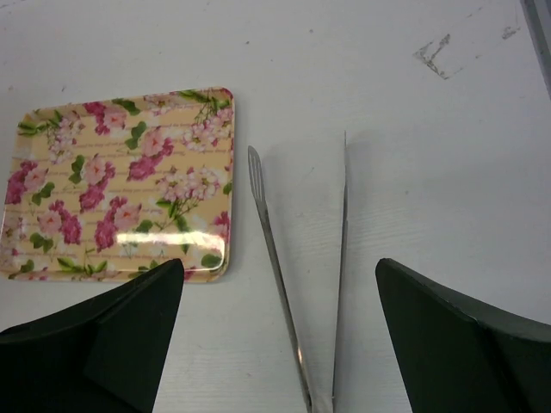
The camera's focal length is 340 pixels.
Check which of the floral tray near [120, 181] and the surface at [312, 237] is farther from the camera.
the floral tray near [120, 181]
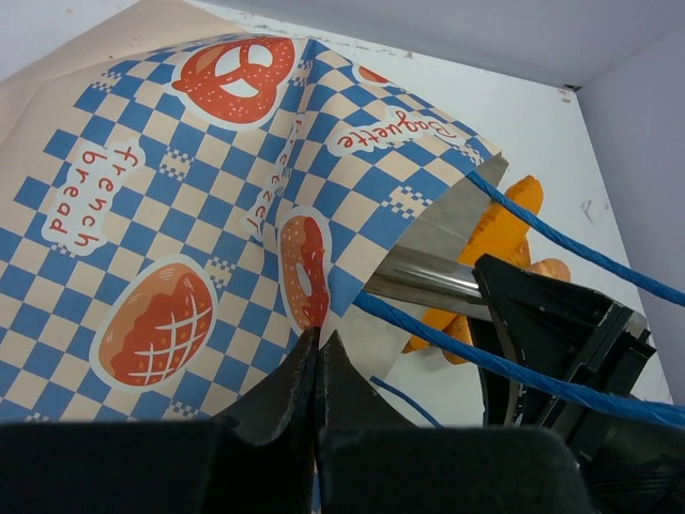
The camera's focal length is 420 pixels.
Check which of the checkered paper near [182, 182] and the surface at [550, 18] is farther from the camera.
the surface at [550, 18]
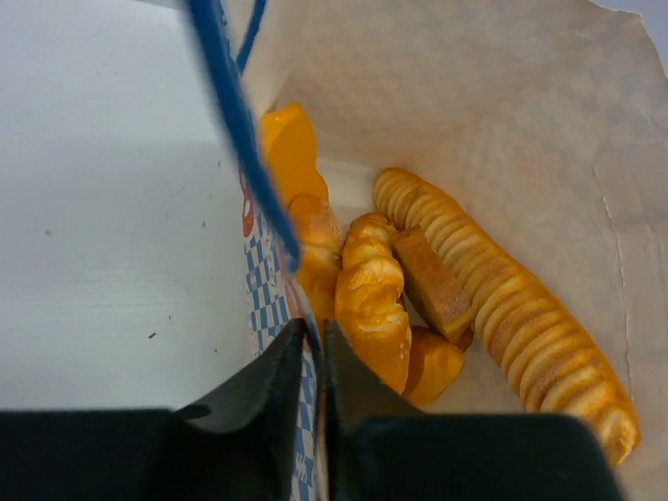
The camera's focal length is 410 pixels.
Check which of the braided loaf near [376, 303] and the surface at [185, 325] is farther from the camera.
the surface at [185, 325]
